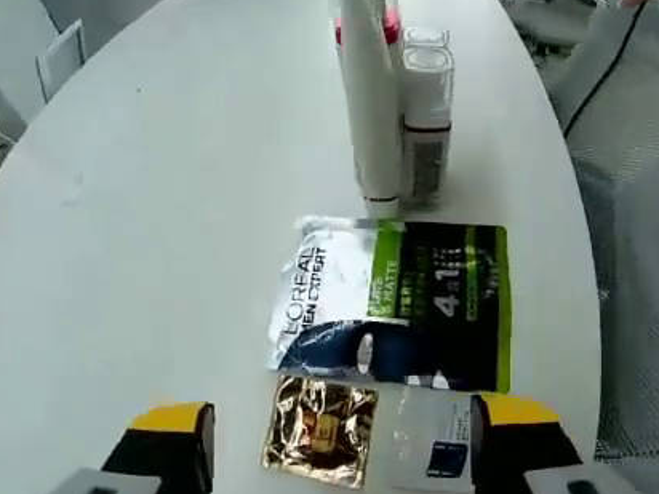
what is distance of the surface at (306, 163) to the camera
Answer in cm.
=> 29.5 cm.
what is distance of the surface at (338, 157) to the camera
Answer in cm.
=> 29.1 cm.
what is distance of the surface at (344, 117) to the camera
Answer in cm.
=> 31.8 cm.
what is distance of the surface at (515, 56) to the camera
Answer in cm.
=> 33.9 cm.
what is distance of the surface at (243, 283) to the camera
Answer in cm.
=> 24.5 cm.
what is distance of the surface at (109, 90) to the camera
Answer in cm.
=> 53.1 cm.
